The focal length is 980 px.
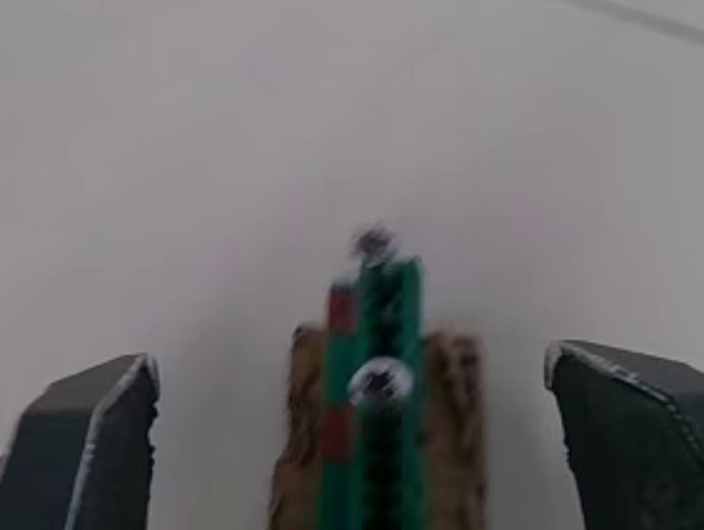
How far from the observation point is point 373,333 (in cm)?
12.7

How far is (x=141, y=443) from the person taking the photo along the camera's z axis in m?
0.090

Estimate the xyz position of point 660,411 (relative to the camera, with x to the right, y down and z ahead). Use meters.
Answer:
(0.024, 0.012, 0.078)

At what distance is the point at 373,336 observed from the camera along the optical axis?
12.7cm

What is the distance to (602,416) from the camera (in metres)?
0.090

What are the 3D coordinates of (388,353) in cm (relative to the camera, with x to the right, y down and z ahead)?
(0.4, 1.2, 12.5)

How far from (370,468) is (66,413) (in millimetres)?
51

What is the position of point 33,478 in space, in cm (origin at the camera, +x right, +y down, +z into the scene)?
(-2.3, 1.5, 6.8)

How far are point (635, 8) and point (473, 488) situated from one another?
0.119 meters

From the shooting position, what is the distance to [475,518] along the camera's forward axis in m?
0.122

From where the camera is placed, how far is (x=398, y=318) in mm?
127

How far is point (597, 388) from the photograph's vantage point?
9.2 centimetres

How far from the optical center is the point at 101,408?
0.076 meters

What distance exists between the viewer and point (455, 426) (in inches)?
5.19
